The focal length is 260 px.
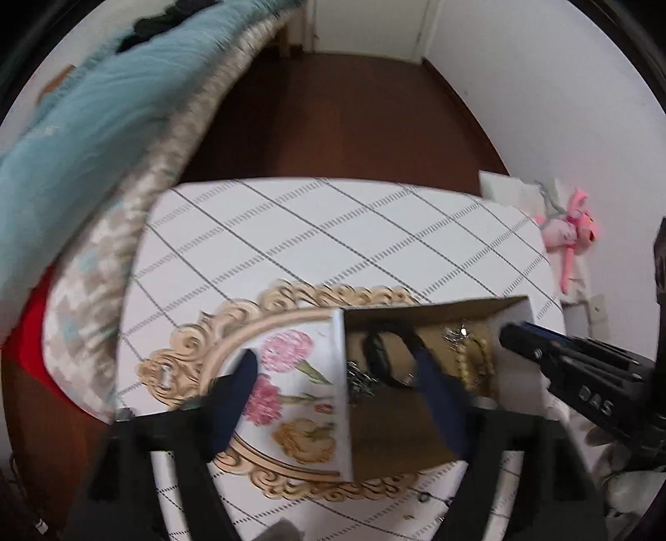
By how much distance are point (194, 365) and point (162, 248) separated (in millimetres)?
139

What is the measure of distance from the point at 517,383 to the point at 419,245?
0.590ft

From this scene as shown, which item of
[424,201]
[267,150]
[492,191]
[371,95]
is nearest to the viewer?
[424,201]

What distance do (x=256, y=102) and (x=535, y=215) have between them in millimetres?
1301

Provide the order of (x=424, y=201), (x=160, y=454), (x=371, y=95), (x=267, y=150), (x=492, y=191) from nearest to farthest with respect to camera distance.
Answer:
(x=160, y=454)
(x=424, y=201)
(x=492, y=191)
(x=267, y=150)
(x=371, y=95)

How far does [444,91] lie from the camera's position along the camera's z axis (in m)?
1.220

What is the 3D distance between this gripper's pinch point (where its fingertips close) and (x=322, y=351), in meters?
0.096

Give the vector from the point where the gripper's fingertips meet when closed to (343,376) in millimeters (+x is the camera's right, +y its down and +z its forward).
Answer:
(5, 22, 19)

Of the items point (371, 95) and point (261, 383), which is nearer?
point (261, 383)

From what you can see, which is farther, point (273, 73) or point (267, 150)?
point (273, 73)

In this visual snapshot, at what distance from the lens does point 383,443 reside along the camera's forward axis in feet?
0.637

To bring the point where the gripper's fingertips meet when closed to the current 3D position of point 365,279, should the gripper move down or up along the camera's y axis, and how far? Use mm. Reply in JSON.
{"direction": "up", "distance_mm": 38}

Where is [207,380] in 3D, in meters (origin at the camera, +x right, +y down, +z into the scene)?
(-0.118, 0.090, 0.202)

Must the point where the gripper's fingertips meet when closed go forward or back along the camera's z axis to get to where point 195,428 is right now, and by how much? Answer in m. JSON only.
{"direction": "back", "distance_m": 0.068}

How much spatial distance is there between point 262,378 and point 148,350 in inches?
5.03

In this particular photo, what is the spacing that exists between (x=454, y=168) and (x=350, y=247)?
37.92 inches

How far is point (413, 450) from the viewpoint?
0.565 feet

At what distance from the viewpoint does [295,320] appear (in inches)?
9.05

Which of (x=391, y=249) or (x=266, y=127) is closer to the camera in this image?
(x=391, y=249)

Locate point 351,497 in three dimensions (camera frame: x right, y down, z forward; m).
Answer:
(0.015, 0.197, 0.174)

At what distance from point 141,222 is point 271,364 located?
0.884ft

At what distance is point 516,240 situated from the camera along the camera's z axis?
0.286m

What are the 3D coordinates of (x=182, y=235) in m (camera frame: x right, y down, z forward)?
(-0.175, -0.055, 0.250)

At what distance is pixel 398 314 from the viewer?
18.6cm

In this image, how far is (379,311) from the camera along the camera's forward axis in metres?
0.175

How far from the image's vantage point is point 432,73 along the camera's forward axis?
1.308 m

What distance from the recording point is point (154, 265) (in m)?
0.235
